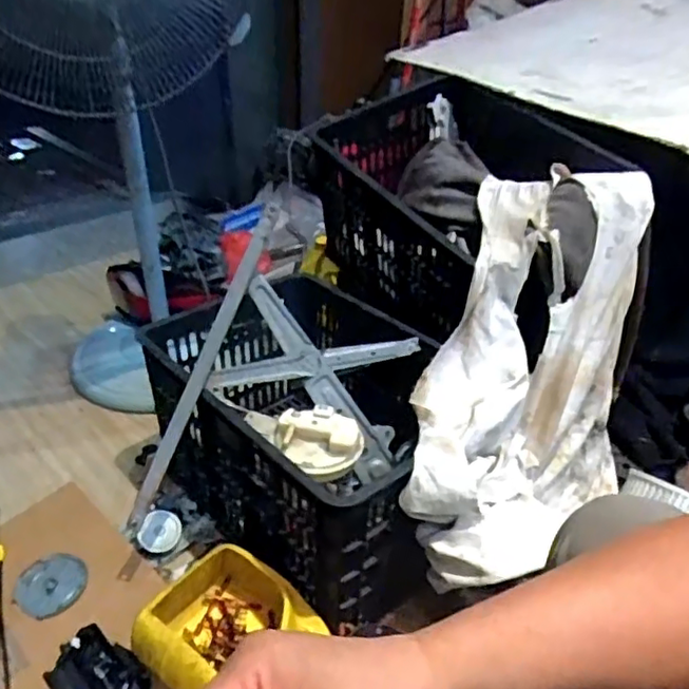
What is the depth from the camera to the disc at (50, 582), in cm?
90.9
